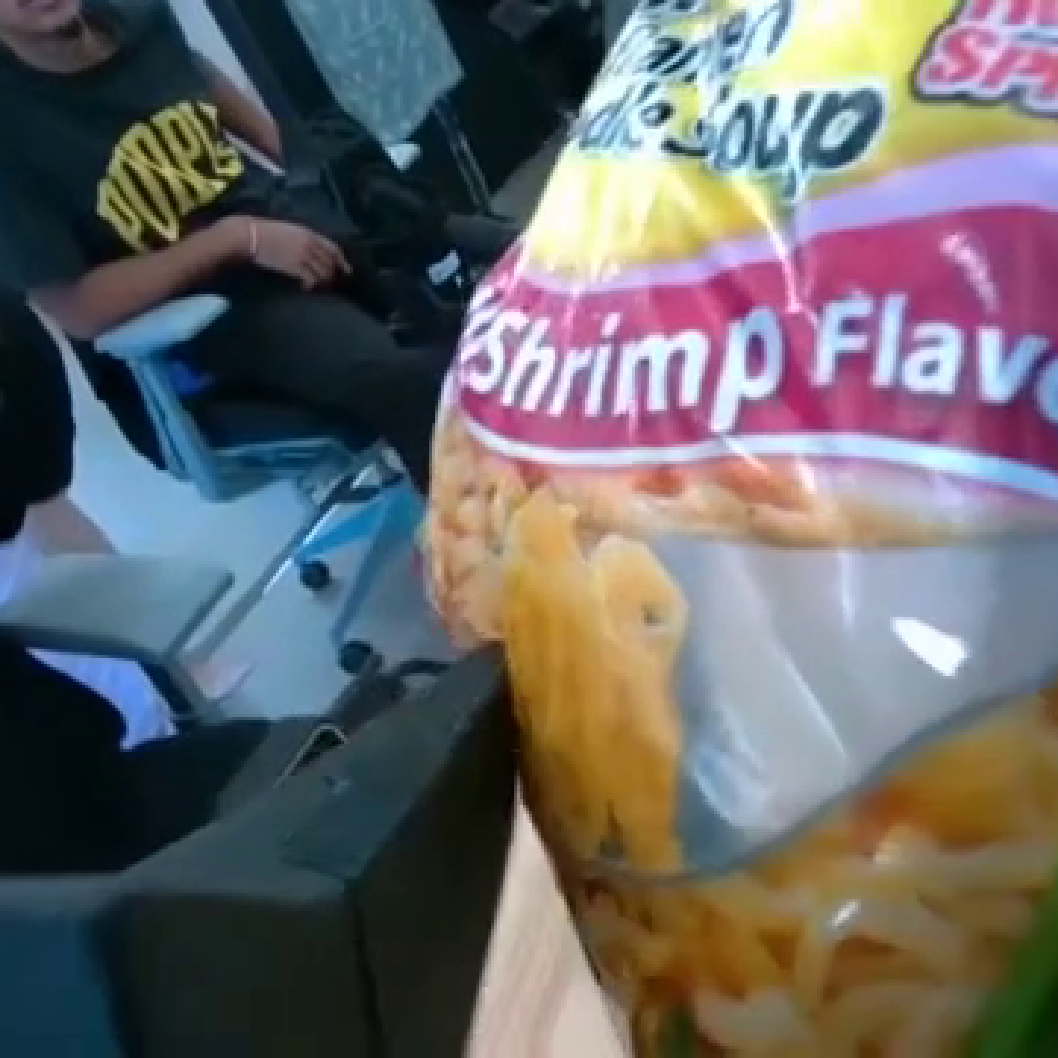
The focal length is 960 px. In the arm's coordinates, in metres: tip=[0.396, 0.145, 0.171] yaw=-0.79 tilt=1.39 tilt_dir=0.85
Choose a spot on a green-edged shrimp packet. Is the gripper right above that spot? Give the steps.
Green-edged shrimp packet: pixel (862, 383)
Where the gripper would land: (714, 694)
Error right in the image ≈ 0.023 m
Error up in the image ≈ -0.014 m (measured parallel to the ground, though from here the point appears above the landing spot)
Image right, in the arm's axes = (cos(yaw), sin(yaw)) = (cos(-0.79), sin(-0.79)) = (0.704, -0.710)
Image up, in the arm's axes = (-sin(yaw), cos(yaw)) = (0.710, 0.704)
Move = error right · image right + error up · image up = 0.023 · (0.704, -0.710) + (-0.014) · (0.710, 0.704) = (0.006, -0.026) m
New position = tip + move = (0.396, 0.145) + (0.006, -0.026) = (0.402, 0.119) m
Length of the move = √(0.006² + (-0.026)²) = 0.027 m
Lined up (within 0.02 m)? 0.027 ≥ 0.02, so no
